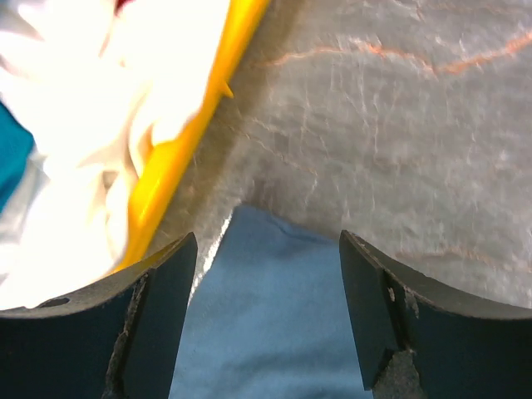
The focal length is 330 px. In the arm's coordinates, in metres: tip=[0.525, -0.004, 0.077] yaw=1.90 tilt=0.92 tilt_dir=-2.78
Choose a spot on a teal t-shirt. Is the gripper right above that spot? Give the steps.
Teal t-shirt: pixel (17, 141)
Where the gripper would land: (272, 233)
Gap right in the picture: about -0.108 m
Gap up in the picture: about 0.044 m
Picture right, in the arm's axes = (cos(yaw), sin(yaw)) = (cos(1.90), sin(1.90)) = (-0.323, 0.946)
Picture up, in the arm's axes = (-sin(yaw), cos(yaw)) = (-0.946, -0.323)
Move = gap right * picture right + gap up * picture up = -0.108 * (-0.323, 0.946) + 0.044 * (-0.946, -0.323) = (-0.007, -0.116) m
Target = tip + move = (0.525, -0.004) + (-0.007, -0.116) = (0.518, -0.120) m
Distance to move = sqrt((-0.007)^2 + (-0.116)^2) = 0.116 m
Lined up (within 0.02 m)? 0.116 >= 0.02, so no
